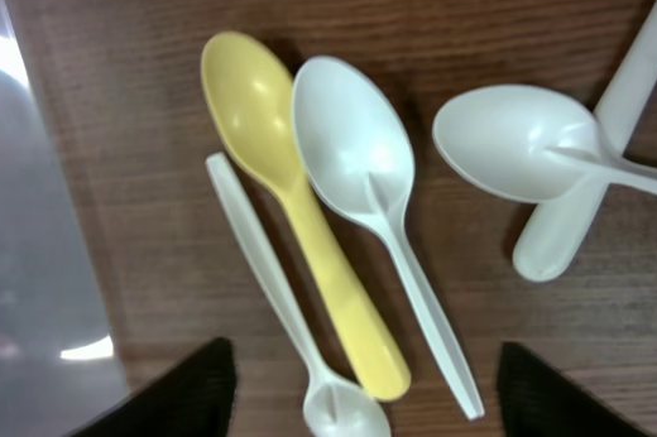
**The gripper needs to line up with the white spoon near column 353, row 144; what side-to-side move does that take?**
left by 4 mm

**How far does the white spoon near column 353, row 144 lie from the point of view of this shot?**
around 144 mm

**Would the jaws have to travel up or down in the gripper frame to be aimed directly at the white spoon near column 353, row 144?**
up

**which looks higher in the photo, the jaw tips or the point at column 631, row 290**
the point at column 631, row 290

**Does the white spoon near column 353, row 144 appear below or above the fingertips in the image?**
above

